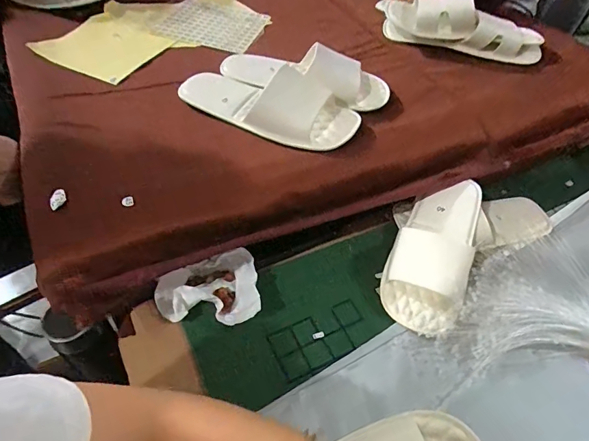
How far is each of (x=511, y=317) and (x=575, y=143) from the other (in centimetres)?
37.0

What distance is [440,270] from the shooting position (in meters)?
0.483

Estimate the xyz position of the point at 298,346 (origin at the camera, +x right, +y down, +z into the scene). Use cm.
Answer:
(0.4, 14.3, 46.1)

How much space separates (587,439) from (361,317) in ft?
0.839

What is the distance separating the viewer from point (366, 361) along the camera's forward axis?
1.478 feet

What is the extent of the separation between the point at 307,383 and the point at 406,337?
12.9 centimetres

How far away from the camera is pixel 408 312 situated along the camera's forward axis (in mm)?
487

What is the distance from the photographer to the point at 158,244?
0.428 m

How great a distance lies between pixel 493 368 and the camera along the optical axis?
1.474 feet

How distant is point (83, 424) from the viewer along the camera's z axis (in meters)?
0.246

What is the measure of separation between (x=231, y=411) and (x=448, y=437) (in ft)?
0.702

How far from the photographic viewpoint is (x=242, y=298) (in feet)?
1.566

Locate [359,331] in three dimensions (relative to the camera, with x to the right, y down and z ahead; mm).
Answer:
(76, 129, 476)

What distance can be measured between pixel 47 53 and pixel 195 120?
0.269 meters

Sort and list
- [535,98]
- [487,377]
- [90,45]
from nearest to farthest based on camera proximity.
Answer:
[487,377] < [90,45] < [535,98]

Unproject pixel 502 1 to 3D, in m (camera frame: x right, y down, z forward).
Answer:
(0.436, -0.459, 0.855)

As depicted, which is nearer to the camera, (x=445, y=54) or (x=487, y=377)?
(x=487, y=377)

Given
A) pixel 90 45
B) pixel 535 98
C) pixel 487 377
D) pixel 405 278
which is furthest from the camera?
pixel 535 98

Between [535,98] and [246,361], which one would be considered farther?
[535,98]

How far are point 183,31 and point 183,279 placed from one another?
17.88 inches

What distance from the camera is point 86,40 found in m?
0.591

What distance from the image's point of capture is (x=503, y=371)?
44.9 cm

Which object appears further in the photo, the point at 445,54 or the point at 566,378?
the point at 445,54
